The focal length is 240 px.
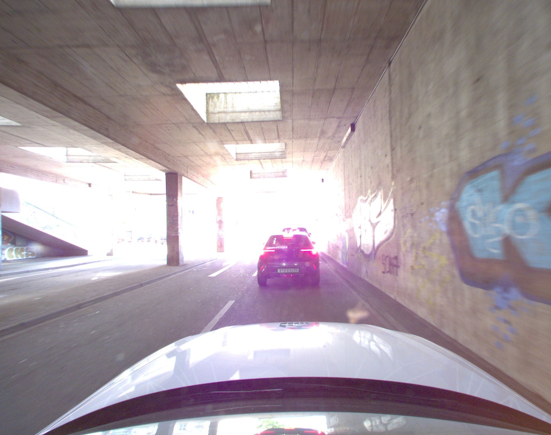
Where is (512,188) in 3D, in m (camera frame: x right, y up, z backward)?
(2.22, 0.26, -2.08)

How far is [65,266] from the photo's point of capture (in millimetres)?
13851

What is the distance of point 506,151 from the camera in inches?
85.3

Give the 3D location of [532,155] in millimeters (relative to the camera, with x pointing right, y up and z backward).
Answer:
(2192, 521, -1896)

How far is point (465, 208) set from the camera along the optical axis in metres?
2.70

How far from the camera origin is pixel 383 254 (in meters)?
5.29

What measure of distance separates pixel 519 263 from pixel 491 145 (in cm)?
122

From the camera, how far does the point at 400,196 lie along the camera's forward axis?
4441mm

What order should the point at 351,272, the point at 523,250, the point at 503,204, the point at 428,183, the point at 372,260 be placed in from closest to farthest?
1. the point at 523,250
2. the point at 503,204
3. the point at 428,183
4. the point at 372,260
5. the point at 351,272

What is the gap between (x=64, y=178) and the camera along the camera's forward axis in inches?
599

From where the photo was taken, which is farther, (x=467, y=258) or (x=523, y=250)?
(x=467, y=258)

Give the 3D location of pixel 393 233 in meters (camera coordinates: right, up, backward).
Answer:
(2.44, -0.33, -4.73)

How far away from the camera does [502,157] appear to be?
2.21m

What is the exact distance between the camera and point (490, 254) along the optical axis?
2.34 m

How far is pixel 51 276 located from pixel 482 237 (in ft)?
44.7

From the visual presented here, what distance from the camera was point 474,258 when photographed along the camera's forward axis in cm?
255

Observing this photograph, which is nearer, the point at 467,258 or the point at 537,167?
the point at 537,167

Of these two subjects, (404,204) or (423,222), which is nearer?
(423,222)

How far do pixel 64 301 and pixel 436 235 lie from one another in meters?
7.26

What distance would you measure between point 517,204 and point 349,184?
647 cm

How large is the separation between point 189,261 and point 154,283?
4.87 meters

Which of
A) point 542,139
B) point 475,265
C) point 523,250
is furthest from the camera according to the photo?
point 475,265

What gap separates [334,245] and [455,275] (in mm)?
8950
